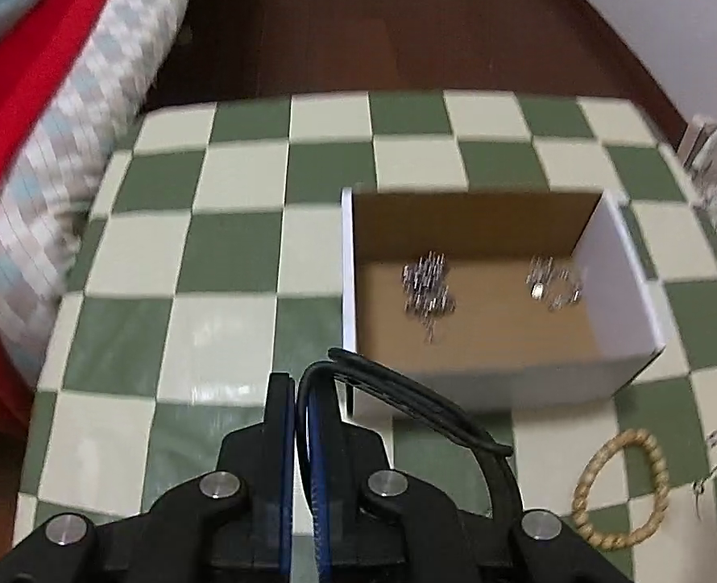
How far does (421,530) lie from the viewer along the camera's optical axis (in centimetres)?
6.6

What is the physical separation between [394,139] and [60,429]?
1.160 feet

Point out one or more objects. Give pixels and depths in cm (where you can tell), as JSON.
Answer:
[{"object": "black band", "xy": [422, 407]}, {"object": "beaded wooden bracelet", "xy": [619, 492]}, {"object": "open white cardboard box", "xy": [503, 391], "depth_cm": 26.8}, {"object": "checkered table", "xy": [213, 266], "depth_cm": 34.9}]

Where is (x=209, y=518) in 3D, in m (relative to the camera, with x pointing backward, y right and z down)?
(-0.066, -0.021, 0.034)

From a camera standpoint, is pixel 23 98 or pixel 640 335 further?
pixel 23 98

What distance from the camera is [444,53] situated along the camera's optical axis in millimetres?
1261

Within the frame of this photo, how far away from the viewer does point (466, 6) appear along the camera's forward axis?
1.431 meters

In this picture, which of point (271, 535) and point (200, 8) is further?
point (200, 8)

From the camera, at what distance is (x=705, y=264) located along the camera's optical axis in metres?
0.351

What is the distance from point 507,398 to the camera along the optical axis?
0.912 ft

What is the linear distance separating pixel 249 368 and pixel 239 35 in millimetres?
1339

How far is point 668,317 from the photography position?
326mm

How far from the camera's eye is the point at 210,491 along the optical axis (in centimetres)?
7.0

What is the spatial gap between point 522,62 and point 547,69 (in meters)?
0.076

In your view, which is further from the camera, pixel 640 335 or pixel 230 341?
pixel 230 341

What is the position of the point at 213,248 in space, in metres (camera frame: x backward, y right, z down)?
(-0.357, -0.108, -0.032)

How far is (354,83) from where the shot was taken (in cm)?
117.5

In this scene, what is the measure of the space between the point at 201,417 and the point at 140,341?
0.238 ft
